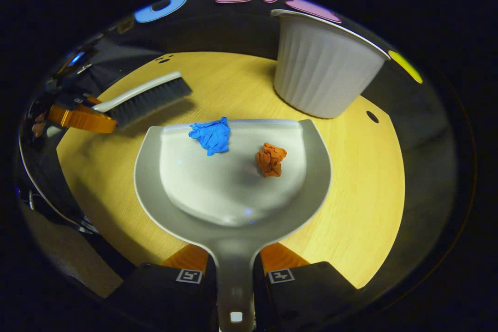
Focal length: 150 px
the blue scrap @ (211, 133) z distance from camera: 154 mm
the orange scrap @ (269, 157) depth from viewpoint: 157 mm
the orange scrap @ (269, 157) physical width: 28 mm
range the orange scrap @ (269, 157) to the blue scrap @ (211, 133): 69 mm
